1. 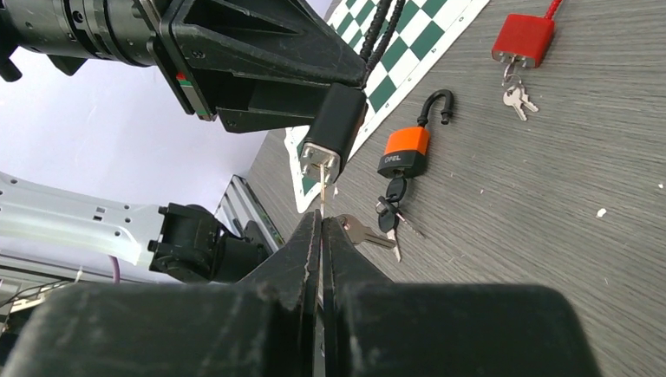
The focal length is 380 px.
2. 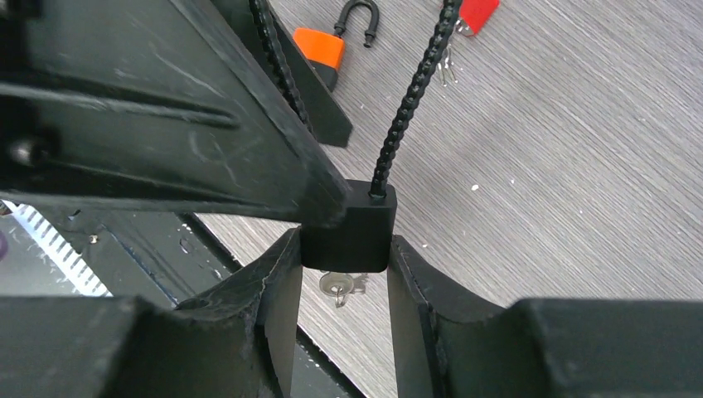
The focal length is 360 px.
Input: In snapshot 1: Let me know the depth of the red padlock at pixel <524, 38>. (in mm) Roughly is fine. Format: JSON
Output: {"result_mm": 268}
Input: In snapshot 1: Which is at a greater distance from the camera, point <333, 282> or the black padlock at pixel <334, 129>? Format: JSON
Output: {"result": "black padlock at pixel <334, 129>"}
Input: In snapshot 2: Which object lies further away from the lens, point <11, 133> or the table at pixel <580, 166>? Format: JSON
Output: {"result": "table at pixel <580, 166>"}
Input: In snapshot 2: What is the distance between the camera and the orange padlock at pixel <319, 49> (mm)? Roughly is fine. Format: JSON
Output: {"result_mm": 286}
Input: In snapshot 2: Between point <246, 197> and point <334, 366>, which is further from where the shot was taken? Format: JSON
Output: {"result": "point <334, 366>"}
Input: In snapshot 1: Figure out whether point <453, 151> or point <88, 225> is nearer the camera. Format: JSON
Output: {"result": "point <453, 151>"}
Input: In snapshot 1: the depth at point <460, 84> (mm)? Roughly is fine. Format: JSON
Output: {"result_mm": 337}
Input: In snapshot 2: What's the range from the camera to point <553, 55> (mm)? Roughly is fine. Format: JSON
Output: {"result_mm": 279}
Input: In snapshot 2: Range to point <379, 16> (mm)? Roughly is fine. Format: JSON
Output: {"result_mm": 299}
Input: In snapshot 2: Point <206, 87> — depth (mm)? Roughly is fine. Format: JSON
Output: {"result_mm": 81}
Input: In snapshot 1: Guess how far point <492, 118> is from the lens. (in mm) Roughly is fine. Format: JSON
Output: {"result_mm": 294}
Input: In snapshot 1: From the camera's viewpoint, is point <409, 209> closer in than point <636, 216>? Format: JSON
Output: {"result": false}
